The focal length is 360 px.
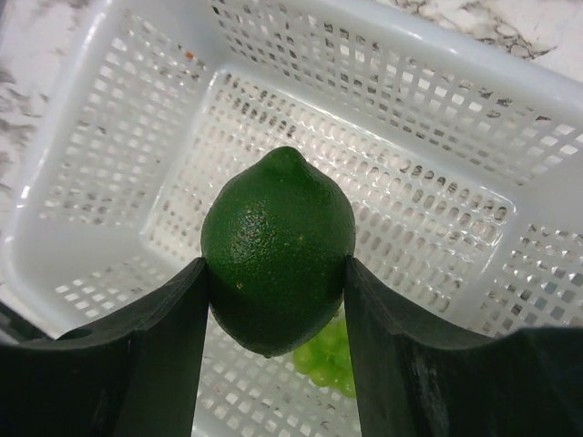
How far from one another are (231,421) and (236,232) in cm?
15.6

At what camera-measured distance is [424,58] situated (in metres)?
0.184

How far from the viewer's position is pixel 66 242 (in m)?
0.277

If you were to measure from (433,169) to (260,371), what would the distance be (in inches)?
7.86

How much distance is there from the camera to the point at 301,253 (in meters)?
0.127

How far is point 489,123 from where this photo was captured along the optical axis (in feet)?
0.660

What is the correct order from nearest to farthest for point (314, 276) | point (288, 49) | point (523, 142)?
point (314, 276) → point (523, 142) → point (288, 49)

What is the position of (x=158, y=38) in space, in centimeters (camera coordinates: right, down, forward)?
(-10.0, -13.4, 26.2)

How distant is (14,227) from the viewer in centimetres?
24.5

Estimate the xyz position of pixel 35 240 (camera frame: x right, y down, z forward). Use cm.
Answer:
(-18.7, 1.5, 25.5)

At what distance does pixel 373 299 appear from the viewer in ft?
0.322

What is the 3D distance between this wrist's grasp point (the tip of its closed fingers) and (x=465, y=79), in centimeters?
13.5

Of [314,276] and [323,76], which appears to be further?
[323,76]

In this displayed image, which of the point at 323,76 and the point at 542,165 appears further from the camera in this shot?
the point at 323,76

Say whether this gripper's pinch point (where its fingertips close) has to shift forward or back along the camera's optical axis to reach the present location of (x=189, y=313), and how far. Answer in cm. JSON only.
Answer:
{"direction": "back", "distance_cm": 4.1}

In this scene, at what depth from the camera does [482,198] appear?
0.262 metres

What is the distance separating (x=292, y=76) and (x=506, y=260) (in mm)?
208

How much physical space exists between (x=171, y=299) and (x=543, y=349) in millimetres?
87

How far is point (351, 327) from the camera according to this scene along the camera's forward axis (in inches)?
5.03

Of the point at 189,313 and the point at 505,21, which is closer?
the point at 189,313

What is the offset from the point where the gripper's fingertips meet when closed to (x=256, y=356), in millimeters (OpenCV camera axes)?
(-23, 86, 129)

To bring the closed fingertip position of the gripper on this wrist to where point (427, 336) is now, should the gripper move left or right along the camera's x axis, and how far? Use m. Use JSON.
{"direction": "right", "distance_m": 0.033}

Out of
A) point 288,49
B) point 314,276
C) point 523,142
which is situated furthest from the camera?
point 288,49

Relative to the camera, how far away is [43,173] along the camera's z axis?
0.246 m

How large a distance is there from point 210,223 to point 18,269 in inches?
7.67

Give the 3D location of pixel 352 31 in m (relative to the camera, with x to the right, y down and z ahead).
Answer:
(0.032, -0.103, 0.194)

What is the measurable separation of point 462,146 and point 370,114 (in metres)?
0.070
